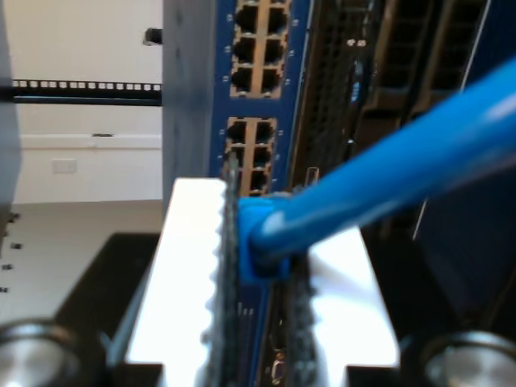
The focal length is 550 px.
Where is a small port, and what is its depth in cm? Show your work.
Position in the image: (243, 49)
Endpoints: (244, 38), (244, 62)
Size in the image = 62 − 38 = 24 px
Physical size ≈ 1.1 cm
Distance = focal length × physical size ÷ size in the image = 550 × 1.1 ÷ 24 = 25.2 cm
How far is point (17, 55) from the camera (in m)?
2.77
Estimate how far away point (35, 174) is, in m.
3.10
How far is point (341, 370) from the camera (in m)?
0.07
